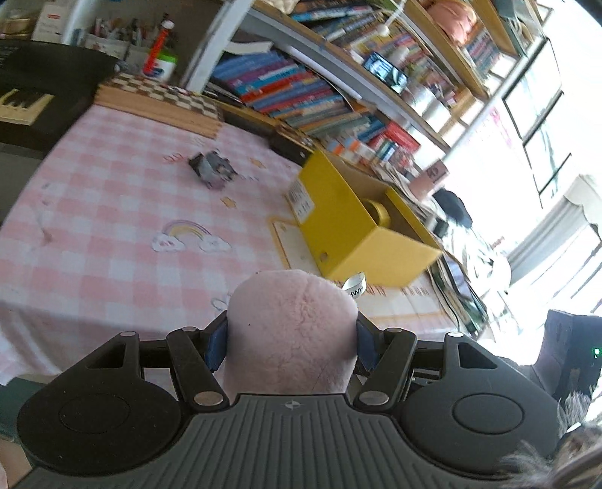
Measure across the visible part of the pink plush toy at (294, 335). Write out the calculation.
Physical size ≈ 5.7 cm
Endpoints: (228, 333), (356, 337)
Size in the image = √((356 − 228)² + (337 − 333)²) = 128 px
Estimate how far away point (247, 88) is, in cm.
70.1
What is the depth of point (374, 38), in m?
0.657
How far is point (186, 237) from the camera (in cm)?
32.6
